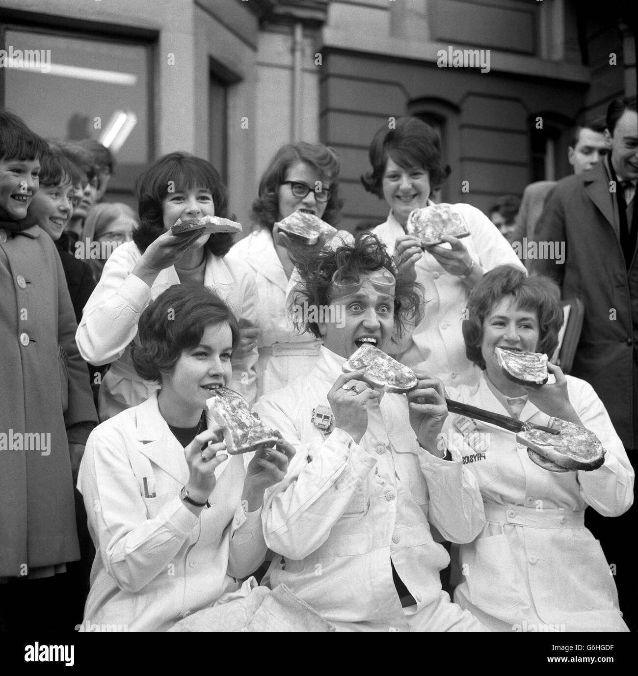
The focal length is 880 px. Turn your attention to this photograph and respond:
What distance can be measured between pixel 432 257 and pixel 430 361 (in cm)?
60

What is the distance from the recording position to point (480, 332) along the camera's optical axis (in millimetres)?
4008

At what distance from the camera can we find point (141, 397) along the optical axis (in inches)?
159

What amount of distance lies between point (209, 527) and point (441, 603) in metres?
0.95

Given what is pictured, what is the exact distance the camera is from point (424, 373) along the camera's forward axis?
11.8ft

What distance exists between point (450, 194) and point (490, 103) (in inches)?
51.9

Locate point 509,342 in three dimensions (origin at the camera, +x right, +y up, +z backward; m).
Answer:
(0.84, -0.02, -3.89)

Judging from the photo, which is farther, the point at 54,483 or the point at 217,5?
the point at 217,5

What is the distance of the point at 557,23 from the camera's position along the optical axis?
1228 cm

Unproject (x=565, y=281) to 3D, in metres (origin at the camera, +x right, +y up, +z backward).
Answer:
(1.45, 0.33, -5.19)

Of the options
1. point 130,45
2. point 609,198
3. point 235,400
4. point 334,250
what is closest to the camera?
point 235,400

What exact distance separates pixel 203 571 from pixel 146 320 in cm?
100

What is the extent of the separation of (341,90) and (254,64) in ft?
3.82

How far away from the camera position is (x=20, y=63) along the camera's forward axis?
862cm

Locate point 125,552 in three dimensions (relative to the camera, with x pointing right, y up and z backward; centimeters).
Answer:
(-67, -74, -307)

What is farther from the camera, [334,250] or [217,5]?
[217,5]

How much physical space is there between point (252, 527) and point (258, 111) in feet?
27.3

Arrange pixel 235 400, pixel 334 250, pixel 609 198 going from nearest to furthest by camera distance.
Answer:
pixel 235 400 < pixel 334 250 < pixel 609 198

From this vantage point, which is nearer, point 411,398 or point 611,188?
point 411,398

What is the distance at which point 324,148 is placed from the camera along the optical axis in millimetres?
4664

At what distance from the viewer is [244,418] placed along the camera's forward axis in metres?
3.14

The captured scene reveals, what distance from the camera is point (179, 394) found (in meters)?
3.43
